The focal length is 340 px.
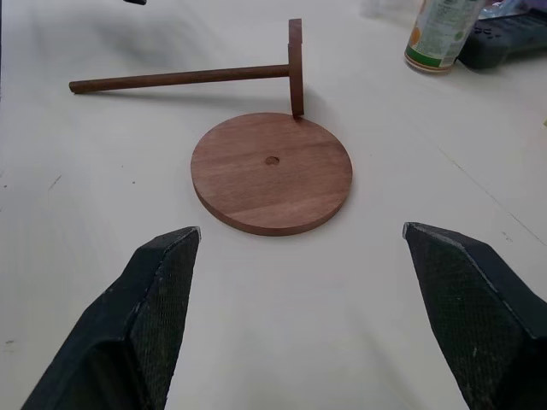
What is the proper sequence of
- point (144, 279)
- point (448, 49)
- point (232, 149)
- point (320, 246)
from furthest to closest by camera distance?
point (448, 49)
point (232, 149)
point (320, 246)
point (144, 279)

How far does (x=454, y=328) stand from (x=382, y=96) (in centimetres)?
33.7

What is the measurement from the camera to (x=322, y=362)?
0.609 feet

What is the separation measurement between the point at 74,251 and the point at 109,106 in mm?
162

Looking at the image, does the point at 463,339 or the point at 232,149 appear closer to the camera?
the point at 463,339

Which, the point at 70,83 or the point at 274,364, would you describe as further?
the point at 70,83

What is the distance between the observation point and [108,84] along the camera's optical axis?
12.94 inches

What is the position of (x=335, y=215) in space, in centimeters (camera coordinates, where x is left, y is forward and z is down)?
(-5.0, 25.7, 0.8)

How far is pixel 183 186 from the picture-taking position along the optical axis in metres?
0.268

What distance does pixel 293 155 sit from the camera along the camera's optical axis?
284 mm

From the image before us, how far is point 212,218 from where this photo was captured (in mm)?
249

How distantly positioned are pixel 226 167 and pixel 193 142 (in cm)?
4.9

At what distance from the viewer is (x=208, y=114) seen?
12.76 inches

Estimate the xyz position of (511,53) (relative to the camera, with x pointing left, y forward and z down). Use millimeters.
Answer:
(-296, 407, -185)

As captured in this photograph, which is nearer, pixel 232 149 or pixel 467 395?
pixel 467 395

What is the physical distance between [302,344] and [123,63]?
0.351m

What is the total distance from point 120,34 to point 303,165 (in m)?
0.310

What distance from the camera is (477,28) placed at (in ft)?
1.360

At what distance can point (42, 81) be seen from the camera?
34.5cm

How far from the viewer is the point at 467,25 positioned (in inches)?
14.56

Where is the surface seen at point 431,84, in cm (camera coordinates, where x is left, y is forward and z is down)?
(-18.9, 38.9, -14.0)

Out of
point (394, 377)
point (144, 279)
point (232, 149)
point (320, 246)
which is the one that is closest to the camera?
point (144, 279)

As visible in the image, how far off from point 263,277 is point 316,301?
0.037 m
